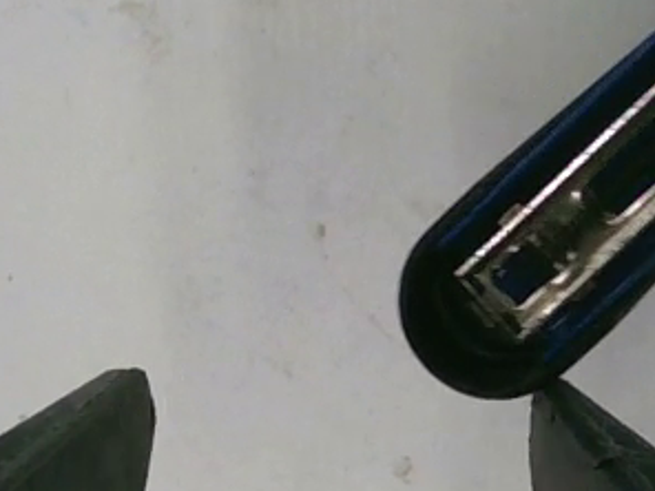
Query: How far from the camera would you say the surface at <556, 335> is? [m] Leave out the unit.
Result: 0.131
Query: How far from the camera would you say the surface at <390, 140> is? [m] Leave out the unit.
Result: 0.232
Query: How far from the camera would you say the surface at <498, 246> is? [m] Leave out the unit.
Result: 0.131
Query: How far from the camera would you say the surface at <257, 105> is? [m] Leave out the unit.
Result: 0.248
